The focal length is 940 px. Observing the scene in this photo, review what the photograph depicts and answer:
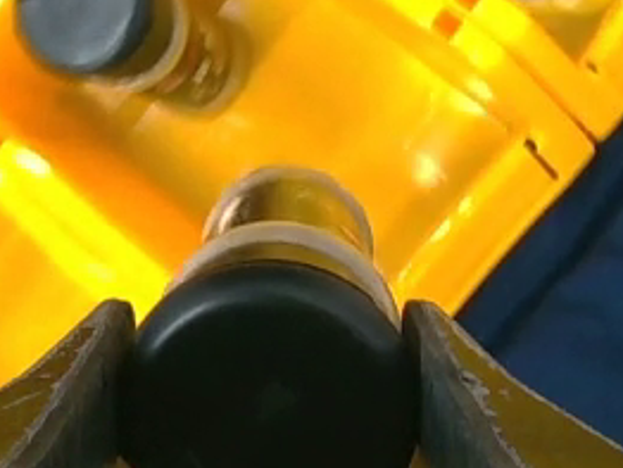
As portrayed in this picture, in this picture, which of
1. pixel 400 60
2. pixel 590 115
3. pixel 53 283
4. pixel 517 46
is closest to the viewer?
pixel 517 46

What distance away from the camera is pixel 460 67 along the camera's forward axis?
279 mm

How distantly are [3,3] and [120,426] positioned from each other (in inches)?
7.98

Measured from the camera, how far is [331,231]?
161mm

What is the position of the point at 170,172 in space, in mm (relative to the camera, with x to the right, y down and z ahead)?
(-54, -24, 354)

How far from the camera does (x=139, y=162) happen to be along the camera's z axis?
35.6 cm

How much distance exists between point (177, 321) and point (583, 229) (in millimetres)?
216

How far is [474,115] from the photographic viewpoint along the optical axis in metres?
0.332

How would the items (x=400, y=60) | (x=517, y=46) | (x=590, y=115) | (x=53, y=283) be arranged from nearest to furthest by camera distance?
(x=517, y=46), (x=590, y=115), (x=400, y=60), (x=53, y=283)

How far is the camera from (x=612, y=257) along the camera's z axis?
0.299m

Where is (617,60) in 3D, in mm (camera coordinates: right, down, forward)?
(94, -54, 286)

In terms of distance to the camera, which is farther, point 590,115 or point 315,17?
point 315,17

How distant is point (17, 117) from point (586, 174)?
0.618 ft

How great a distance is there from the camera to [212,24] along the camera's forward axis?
322 mm

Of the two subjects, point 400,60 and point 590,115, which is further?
point 400,60

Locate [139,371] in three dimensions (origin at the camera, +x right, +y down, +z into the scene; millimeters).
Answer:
(-22, 18, 122)

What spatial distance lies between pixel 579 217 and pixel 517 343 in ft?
0.152

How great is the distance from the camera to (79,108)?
35.8 cm

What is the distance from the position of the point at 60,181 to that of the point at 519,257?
5.96 inches

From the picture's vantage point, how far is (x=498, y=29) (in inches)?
10.12

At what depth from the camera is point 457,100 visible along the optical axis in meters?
0.333

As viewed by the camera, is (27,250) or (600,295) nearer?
(600,295)

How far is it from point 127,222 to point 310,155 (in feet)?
0.275
